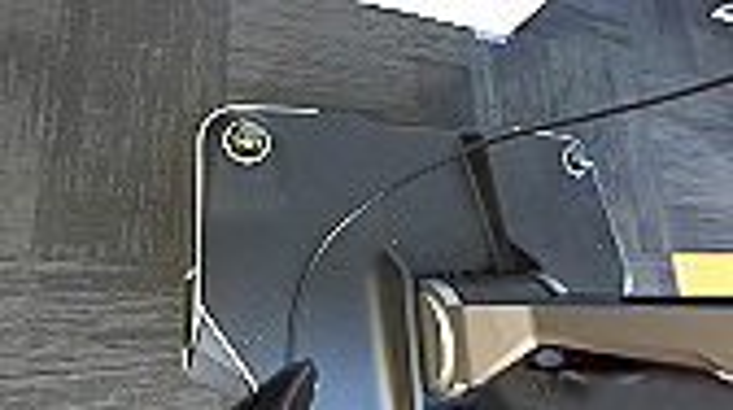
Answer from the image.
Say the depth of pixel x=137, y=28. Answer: Around 73.8cm.
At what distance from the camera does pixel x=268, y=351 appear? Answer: I'd estimate 44.7cm.
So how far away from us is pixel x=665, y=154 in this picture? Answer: Roughly 126.8cm from the viewpoint.
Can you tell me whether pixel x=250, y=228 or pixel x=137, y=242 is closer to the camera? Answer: Pixel x=250, y=228 is nearer.
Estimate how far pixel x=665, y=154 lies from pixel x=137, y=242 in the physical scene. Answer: About 151.8cm, straight-line.
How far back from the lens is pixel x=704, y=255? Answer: Roughly 123.2cm.
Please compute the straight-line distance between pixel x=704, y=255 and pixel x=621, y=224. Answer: Somewhere around 36.6cm.
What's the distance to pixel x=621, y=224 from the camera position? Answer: 112.5cm.
